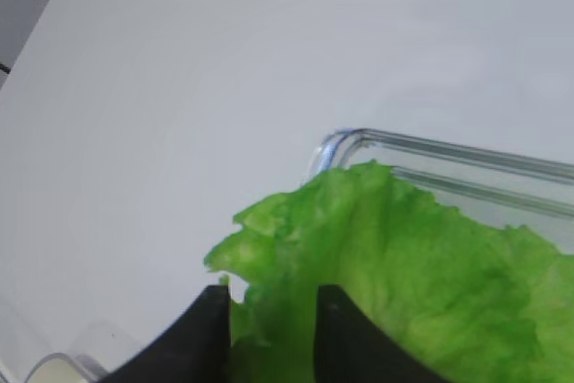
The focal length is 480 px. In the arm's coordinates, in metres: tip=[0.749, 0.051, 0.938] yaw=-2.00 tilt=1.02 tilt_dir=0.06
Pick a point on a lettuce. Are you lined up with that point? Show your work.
Lettuce: at (419, 297)
Going straight down, the gripper lands at: (272, 320)
Error right in the image ~ 0.024 m
Error up in the image ~ 0.013 m
Image right, in the arm's axes = (cos(yaw), sin(yaw)) = (cos(-2.00), sin(-2.00)) = (-0.416, -0.909)
Image up, in the arm's axes = (-sin(yaw), cos(yaw)) = (0.909, -0.416)
Move = error right * image right + error up * image up = 0.024 * (-0.416, -0.909) + 0.013 * (0.909, -0.416) = (0.002, -0.027) m
New position = tip + move = (0.749, 0.051) + (0.002, -0.027) = (0.751, 0.024) m
Distance to move = sqrt(0.002**2 + (-0.027)**2) = 0.027 m
Lined up (within 0.02 m)? 0.027 >= 0.02, so no
